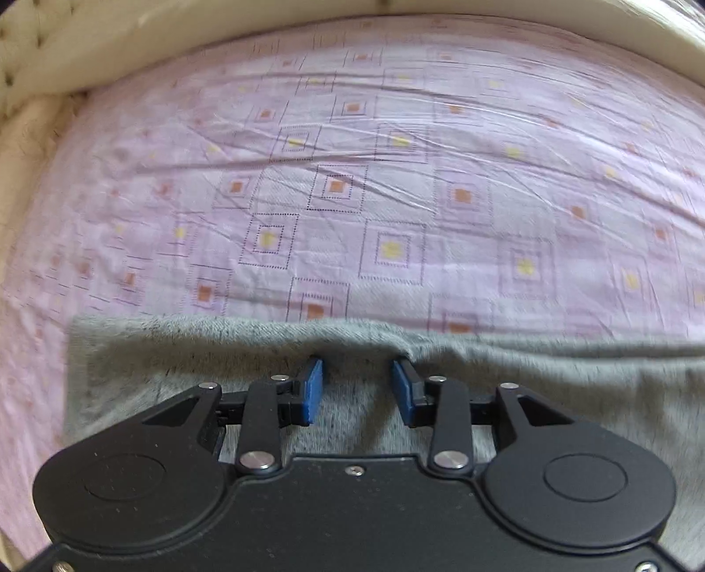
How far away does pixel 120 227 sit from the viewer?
23.5 cm

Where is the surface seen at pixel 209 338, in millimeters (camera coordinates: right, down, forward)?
(-73, 25, 154)

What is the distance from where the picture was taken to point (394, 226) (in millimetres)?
188

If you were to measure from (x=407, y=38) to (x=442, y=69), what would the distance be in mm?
70

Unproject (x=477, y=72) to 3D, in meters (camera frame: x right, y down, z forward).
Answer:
(0.106, -0.187, 0.225)

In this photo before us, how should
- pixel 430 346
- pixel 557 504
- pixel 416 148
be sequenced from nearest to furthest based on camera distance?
1. pixel 557 504
2. pixel 430 346
3. pixel 416 148

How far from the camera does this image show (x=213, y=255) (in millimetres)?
205

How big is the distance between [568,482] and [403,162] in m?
0.20

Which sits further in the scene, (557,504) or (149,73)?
(149,73)

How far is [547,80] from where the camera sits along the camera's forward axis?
0.21 m

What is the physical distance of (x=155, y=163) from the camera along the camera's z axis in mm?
254

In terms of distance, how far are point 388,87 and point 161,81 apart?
321 millimetres

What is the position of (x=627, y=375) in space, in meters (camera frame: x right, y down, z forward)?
(0.138, 0.044, 0.120)

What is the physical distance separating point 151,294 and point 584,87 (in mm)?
406

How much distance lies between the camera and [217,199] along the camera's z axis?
221mm

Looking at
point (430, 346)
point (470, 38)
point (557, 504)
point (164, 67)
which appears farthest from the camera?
point (164, 67)

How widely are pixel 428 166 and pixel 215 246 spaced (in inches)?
5.90

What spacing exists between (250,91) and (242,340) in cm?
24.5

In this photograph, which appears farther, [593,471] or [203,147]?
[203,147]

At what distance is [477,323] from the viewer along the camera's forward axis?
0.534ft

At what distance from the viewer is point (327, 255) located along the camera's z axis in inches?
7.46

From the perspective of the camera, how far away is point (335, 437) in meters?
0.14
